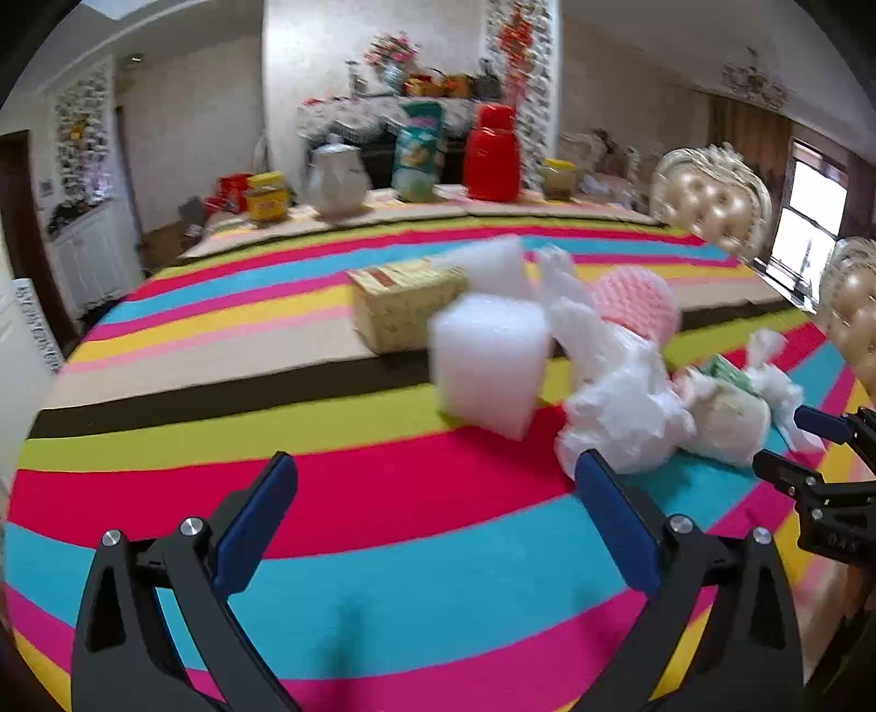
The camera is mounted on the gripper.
gripper aperture needed for the white foam block at 488,344 (centimeters)? Return JSON.
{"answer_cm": 6.6}
For this image, determine the depth of the white foam block at 488,344. (in centimeters) Return JSON.
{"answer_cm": 17.9}
